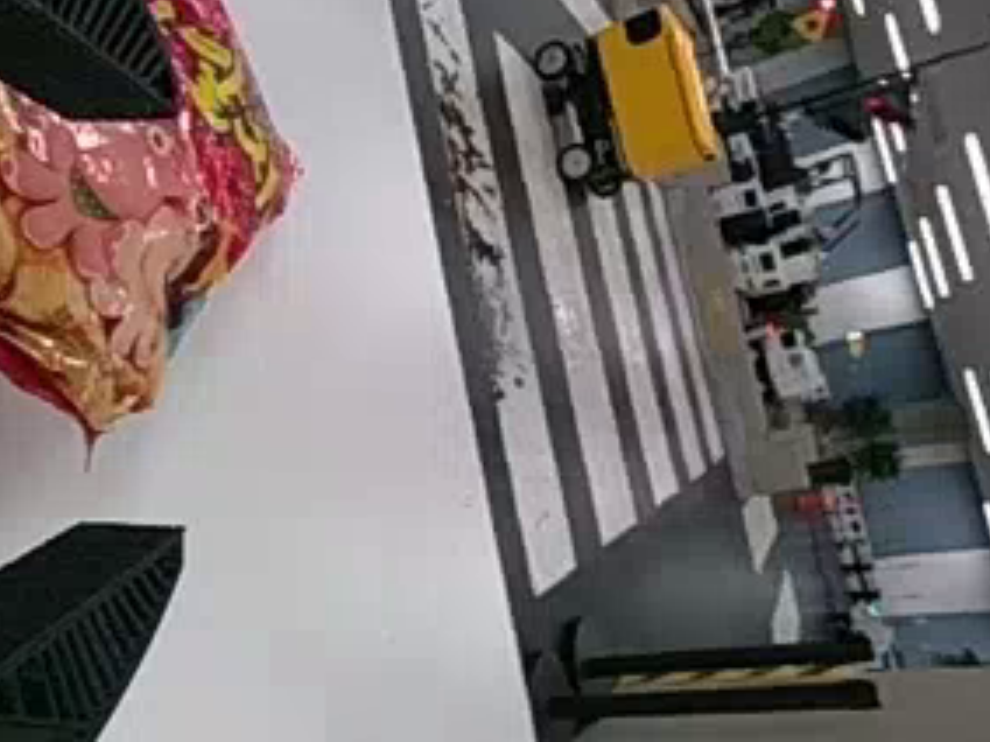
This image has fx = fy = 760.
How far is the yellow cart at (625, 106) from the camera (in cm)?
359.2
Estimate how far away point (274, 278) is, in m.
0.41
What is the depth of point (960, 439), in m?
11.69
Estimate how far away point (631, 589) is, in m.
3.18
